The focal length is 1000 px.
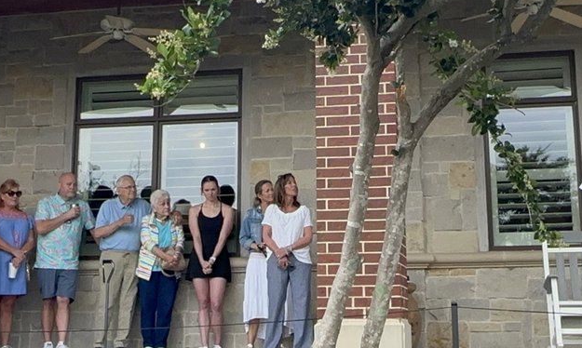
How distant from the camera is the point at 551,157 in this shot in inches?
399

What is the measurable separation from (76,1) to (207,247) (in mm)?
3086

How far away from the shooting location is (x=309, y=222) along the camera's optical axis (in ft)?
28.5

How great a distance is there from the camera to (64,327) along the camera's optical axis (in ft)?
30.7

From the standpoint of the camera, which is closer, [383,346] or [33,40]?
[383,346]

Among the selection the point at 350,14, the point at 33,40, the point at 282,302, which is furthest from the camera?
the point at 33,40

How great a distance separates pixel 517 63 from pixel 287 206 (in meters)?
3.11

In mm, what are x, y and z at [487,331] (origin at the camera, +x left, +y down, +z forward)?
(-1825, 1467, 9477)

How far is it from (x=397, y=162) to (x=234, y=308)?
5.01 meters

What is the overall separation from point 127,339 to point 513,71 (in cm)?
468

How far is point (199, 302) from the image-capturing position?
30.7ft

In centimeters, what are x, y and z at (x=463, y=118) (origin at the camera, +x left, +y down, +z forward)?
(-171, -55, 1003)

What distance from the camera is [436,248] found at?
9.78 m

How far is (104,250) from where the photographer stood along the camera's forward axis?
9530 millimetres

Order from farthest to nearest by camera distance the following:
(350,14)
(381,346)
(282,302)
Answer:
(282,302), (381,346), (350,14)

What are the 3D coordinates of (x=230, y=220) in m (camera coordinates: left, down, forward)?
(0.57, 0.44, 9.38)

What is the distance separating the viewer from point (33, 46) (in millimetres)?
10769

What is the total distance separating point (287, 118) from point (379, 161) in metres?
2.83

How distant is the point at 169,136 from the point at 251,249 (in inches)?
83.7

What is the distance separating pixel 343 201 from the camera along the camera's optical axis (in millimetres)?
7346

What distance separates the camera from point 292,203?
878 centimetres

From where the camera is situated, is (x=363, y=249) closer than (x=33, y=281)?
Yes

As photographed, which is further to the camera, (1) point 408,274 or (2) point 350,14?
(1) point 408,274
